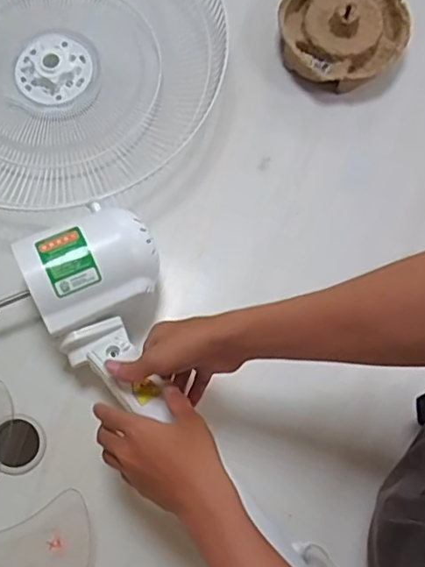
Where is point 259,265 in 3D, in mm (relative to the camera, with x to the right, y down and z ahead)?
(57, -20, 747)

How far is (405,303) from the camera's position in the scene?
0.432 m

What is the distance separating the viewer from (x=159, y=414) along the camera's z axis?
571 millimetres

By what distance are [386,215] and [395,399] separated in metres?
0.245

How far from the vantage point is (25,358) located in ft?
2.170

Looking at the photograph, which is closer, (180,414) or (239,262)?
(180,414)

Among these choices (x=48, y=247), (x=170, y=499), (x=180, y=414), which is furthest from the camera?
(x=48, y=247)

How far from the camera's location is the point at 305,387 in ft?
2.199

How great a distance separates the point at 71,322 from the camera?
0.600 m

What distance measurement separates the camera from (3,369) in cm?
65.4

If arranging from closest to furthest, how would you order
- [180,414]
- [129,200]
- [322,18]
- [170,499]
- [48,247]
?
1. [170,499]
2. [180,414]
3. [48,247]
4. [129,200]
5. [322,18]

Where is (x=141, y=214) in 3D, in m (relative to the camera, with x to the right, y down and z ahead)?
(-0.088, -0.082, 0.724)

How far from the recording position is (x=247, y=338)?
511 millimetres

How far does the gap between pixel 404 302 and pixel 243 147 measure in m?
0.394

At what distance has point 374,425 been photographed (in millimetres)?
662

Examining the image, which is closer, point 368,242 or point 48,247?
point 48,247

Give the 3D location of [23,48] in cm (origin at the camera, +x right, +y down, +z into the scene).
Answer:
(-24.8, -30.1, 79.0)

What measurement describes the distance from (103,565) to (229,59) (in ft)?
2.043

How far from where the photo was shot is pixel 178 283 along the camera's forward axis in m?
0.719

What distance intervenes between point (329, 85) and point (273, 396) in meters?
0.404

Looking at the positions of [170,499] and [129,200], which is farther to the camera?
[129,200]

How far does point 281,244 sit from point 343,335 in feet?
1.008

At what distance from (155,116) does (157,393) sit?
378 millimetres
